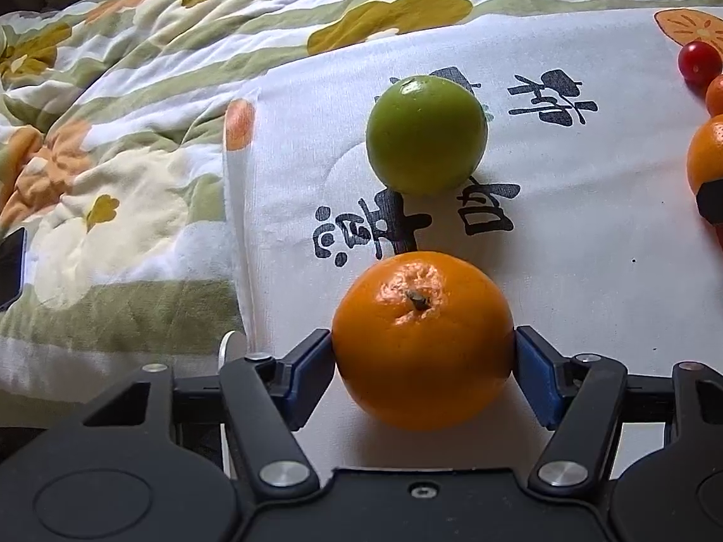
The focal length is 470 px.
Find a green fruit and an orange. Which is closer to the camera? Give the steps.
Green fruit: pixel (426, 133), depth ~ 19.3 cm
Orange: pixel (423, 327), depth ~ 12.5 cm
Depths: 12.5 < 19.3
Closer: orange
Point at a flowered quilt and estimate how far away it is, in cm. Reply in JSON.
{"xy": [75, 124], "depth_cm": 63.1}
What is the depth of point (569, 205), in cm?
21.5
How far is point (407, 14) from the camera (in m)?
0.656
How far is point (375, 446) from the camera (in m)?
0.158
